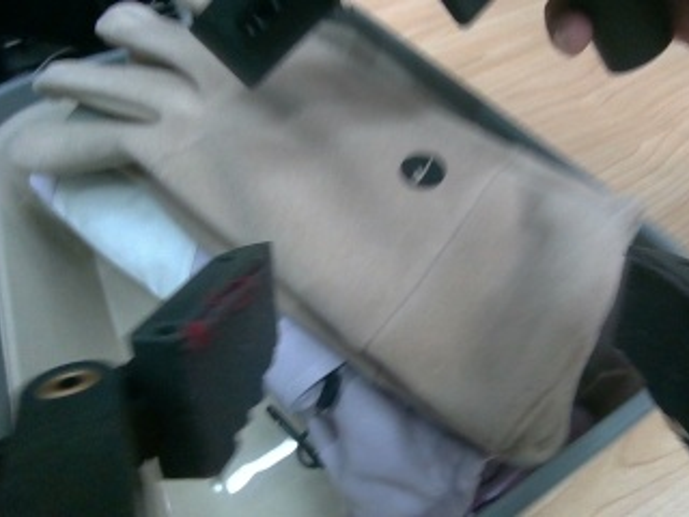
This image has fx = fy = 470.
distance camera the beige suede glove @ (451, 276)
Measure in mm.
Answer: 135 millimeters.
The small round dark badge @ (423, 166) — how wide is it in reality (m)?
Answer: 0.014 meters, roughly.
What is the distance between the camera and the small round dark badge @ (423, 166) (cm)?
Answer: Its depth is about 15.2 centimeters.
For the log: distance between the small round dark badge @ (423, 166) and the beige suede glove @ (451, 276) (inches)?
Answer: Roughly 1.6 inches.
